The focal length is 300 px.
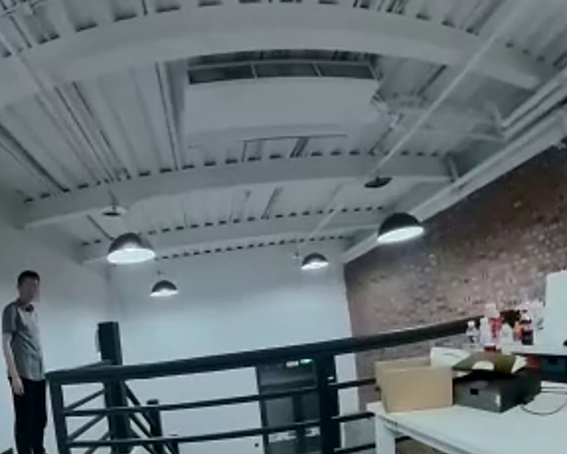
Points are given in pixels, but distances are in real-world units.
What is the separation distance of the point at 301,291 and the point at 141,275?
349.9 cm

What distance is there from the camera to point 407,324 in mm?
5342

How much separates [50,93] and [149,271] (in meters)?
4.722

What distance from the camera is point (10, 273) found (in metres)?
2.346

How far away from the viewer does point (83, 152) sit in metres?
2.591

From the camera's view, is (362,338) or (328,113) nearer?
(362,338)

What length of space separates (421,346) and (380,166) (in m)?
3.066

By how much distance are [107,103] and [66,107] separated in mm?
341

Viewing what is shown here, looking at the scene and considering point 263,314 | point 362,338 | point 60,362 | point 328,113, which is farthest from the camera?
point 263,314

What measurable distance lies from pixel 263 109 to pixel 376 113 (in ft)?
3.222

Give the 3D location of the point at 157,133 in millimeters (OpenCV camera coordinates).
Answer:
(-1135, -951, 2749)

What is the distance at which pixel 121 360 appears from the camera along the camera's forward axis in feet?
6.964

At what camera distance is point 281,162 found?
12.173ft

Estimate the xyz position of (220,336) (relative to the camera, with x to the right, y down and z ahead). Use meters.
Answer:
(-1.209, 2.201, 5.725)

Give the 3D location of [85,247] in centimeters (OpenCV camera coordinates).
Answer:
(-341.0, 20.3, 452.2)

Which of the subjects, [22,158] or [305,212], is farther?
[305,212]

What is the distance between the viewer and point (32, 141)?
215.0cm

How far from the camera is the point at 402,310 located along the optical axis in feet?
18.187

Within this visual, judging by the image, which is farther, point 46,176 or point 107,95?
point 46,176

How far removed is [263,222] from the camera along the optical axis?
553.6 cm

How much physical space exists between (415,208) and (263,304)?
335.8 cm

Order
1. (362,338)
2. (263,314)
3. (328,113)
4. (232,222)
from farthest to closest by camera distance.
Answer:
1. (263,314)
2. (232,222)
3. (328,113)
4. (362,338)

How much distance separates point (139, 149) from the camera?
9.420 feet
